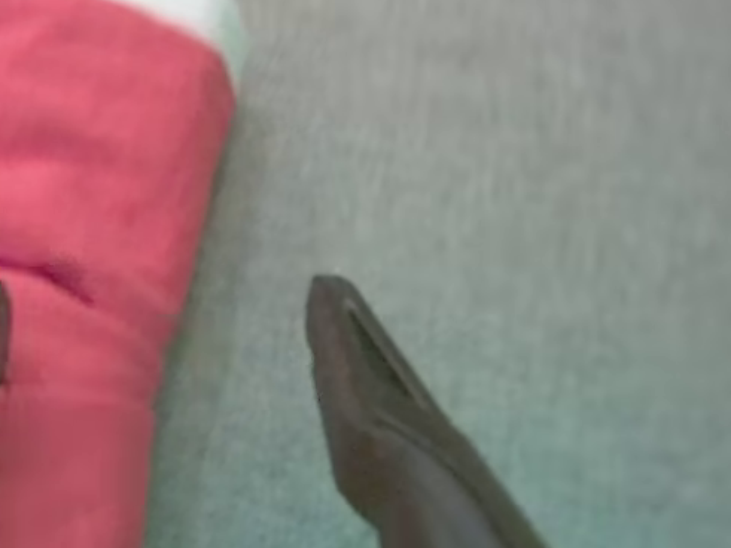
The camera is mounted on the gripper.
Of the two, pixel x=472, y=408 and pixel x=393, y=477, which one is farther back? Reply in plain English. Answer: That's pixel x=472, y=408.
How long would a straight line from pixel x=34, y=431 to pixel x=212, y=417 be? Reply in plain English. Answer: Best guess: 4.1 cm.
what is distance of pixel x=107, y=331 to the camera
Reply in plain English. Answer: Looks like 10.9 cm.
I want to know how far pixel x=34, y=431 is from the camera. Reply in plain English. Answer: It's about 10.0 cm away.
I want to know how far pixel x=212, y=417 is from the camera. Reply in plain English. Answer: 13.6 cm.
